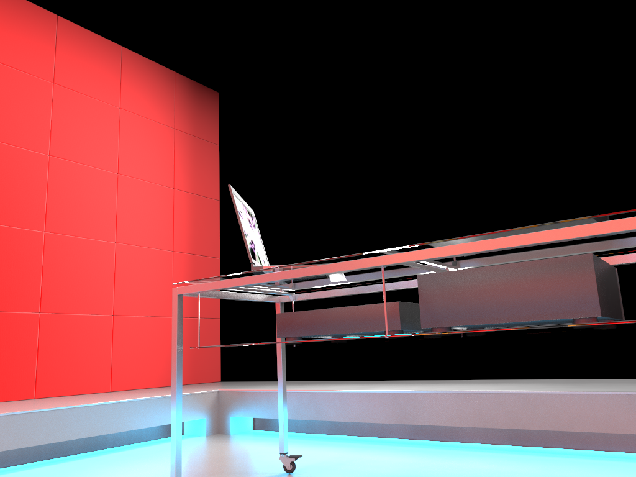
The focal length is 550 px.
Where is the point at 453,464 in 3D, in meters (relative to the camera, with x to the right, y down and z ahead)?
(0.52, 0.88, 2.14)

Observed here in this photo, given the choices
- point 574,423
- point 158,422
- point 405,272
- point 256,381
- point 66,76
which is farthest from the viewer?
point 256,381

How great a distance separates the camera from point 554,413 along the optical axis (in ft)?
7.25

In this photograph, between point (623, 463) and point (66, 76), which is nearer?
point (623, 463)

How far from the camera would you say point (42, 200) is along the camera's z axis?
3433mm

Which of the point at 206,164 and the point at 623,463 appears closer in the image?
the point at 623,463

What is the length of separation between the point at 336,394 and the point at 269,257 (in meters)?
1.67

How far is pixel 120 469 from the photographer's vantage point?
2.31 m

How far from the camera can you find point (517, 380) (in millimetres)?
3023

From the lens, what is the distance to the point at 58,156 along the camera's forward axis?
11.7ft

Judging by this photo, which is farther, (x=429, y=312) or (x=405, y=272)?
(x=405, y=272)

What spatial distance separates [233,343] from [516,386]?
7.91 feet

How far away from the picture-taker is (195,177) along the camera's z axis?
4518 mm

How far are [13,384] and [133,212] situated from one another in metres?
1.38

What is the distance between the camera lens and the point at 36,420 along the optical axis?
2424mm

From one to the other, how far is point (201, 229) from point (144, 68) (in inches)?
52.2

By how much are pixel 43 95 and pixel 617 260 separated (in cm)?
343

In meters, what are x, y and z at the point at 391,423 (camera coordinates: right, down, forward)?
(0.38, 0.95, 2.83)

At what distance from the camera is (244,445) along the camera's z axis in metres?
2.81

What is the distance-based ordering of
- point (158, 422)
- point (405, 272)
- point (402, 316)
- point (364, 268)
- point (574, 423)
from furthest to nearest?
point (158, 422)
point (574, 423)
point (405, 272)
point (402, 316)
point (364, 268)

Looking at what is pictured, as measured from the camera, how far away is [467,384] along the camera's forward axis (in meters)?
2.90

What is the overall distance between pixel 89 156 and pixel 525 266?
3246 millimetres

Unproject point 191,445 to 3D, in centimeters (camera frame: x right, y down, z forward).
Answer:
(-66, 108, 287)
